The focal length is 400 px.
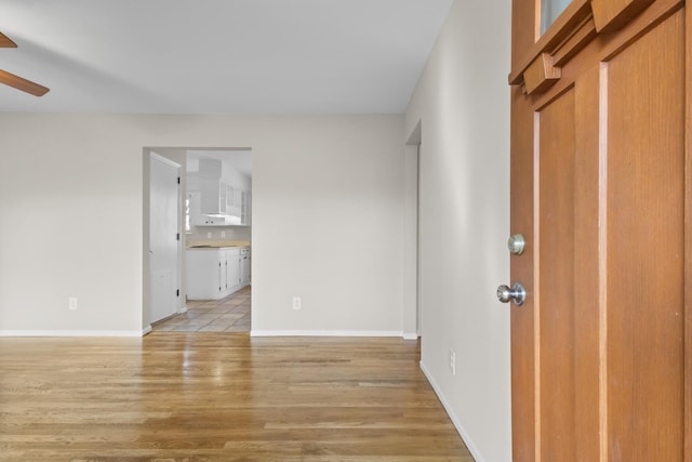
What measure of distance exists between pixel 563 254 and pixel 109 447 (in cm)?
222

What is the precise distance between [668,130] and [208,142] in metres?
4.16

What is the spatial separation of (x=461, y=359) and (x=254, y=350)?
2138 mm

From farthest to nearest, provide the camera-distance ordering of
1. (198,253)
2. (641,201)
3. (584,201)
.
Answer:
(198,253) → (584,201) → (641,201)

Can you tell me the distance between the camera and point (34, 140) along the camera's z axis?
4102 mm

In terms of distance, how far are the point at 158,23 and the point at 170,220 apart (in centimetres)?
302

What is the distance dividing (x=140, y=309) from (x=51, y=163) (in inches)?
69.6

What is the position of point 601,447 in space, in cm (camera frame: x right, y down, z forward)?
(44, 37, 68)

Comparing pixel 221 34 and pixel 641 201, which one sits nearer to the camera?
pixel 641 201

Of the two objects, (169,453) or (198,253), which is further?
(198,253)

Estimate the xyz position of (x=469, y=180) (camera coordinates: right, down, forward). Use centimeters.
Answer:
(60, -25, 192)

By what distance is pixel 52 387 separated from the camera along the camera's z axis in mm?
2699

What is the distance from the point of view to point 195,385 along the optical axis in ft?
8.96

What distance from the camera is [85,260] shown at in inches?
161

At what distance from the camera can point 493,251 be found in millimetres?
1596

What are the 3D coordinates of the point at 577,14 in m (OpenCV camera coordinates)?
(0.41, -0.38, 0.70)

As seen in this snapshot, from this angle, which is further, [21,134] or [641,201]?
[21,134]

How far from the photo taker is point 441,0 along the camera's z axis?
7.20 feet

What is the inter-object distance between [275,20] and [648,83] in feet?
7.40

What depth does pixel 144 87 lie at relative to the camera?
3.41m

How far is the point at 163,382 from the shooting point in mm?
2793

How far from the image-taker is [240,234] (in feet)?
27.2

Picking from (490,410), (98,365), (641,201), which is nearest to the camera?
(641,201)
